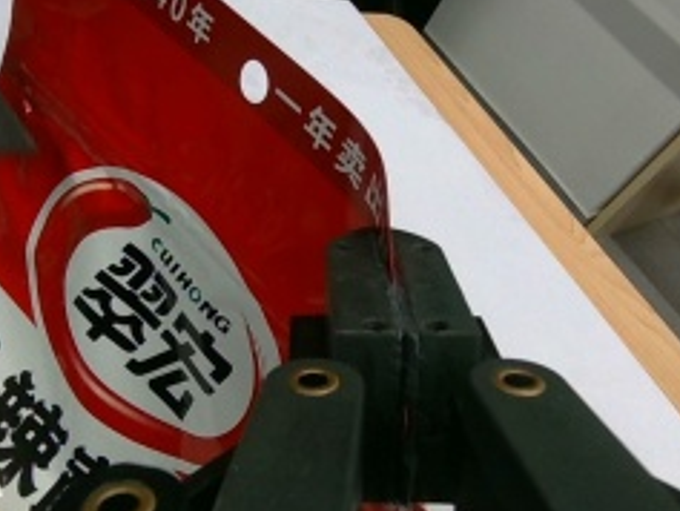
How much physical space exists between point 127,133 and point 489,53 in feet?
5.202

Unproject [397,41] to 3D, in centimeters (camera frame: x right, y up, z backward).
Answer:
(5.4, 20.4, -59.0)

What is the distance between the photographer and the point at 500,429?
0.063 metres

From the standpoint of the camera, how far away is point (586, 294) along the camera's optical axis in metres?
0.462

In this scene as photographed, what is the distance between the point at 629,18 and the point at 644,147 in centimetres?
27.9

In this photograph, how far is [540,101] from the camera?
1529mm

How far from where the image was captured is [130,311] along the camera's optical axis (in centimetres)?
15.1

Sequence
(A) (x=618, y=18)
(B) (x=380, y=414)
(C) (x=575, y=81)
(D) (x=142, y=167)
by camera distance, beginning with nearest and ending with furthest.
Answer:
(B) (x=380, y=414) < (D) (x=142, y=167) < (A) (x=618, y=18) < (C) (x=575, y=81)

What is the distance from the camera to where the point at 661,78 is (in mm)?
1317

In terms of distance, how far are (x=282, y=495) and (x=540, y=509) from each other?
0.072ft

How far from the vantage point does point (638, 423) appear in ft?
1.219

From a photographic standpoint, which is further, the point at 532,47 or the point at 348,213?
the point at 532,47

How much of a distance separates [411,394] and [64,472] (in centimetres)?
12.1

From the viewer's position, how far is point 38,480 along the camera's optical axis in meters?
0.162

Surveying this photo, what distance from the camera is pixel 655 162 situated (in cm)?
138.6

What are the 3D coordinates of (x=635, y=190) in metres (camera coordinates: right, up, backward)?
(0.676, 0.149, -1.439)

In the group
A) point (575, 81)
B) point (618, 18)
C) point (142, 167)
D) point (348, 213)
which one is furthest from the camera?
point (575, 81)

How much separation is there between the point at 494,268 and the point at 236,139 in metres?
0.309

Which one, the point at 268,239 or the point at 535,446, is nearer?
the point at 535,446

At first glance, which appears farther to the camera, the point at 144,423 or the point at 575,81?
the point at 575,81

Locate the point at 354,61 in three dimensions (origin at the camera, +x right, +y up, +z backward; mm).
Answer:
(11, 157, -503)

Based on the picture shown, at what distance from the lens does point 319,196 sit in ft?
0.400

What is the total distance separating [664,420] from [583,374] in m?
0.056
